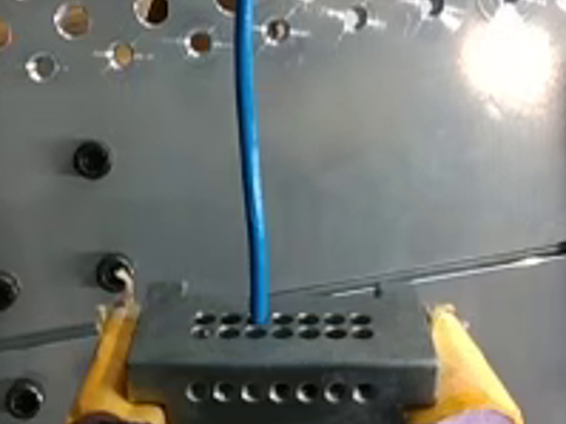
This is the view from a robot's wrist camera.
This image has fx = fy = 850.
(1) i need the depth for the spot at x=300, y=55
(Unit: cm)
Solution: Its depth is about 22.0cm.
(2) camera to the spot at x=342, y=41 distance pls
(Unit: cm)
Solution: That's 22.1cm.
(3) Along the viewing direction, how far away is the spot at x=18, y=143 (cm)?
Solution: Around 21.8cm.
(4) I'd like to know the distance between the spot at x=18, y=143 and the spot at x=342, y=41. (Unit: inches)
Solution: Around 3.4in, point to point.
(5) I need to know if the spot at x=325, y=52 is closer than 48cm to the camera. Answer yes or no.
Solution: yes
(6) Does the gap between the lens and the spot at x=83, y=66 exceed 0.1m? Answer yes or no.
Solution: yes
